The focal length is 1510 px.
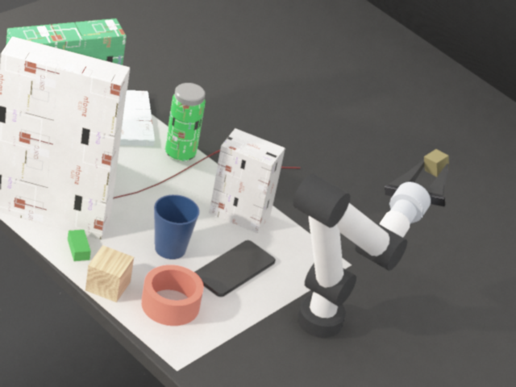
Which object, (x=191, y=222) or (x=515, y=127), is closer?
(x=191, y=222)

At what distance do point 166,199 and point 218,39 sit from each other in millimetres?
673

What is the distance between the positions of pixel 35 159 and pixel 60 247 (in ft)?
0.545

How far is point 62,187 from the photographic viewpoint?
2.636m

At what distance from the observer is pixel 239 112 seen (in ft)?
10.014

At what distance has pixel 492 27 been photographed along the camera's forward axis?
321.7cm

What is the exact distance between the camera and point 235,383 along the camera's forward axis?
8.117 feet

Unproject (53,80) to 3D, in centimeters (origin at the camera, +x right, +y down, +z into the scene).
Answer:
(-33.8, -18.7, 250.0)

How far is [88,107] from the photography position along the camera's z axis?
2.519 meters

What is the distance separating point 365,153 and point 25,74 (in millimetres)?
795

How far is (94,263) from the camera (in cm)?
255.4

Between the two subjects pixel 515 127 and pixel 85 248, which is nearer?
pixel 85 248

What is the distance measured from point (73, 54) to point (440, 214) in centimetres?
80.8

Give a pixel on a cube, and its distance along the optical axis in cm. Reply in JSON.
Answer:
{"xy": [435, 162], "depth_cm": 271.1}

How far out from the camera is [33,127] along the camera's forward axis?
101.17 inches

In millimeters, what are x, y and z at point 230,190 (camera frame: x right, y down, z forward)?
(-50, -5, 2742)

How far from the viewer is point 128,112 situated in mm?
2968

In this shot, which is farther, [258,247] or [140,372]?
[140,372]
